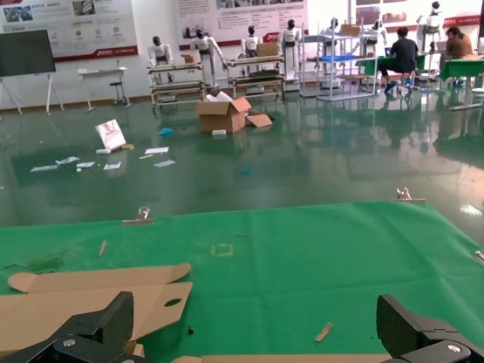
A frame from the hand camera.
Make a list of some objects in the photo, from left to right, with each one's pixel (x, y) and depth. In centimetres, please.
1. white desk: [119, 71], 651.0 cm
2. white humanoid robot: [160, 53], 638.5 cm
3. white humanoid robot: [207, 46], 638.3 cm
4. white humanoid robot: [249, 44], 644.6 cm
5. metal cart: [254, 84], 618.5 cm
6. white humanoid robot: [289, 38], 648.5 cm
7. white humanoid robot: [377, 40], 608.4 cm
8. white humanoid robot: [429, 30], 626.8 cm

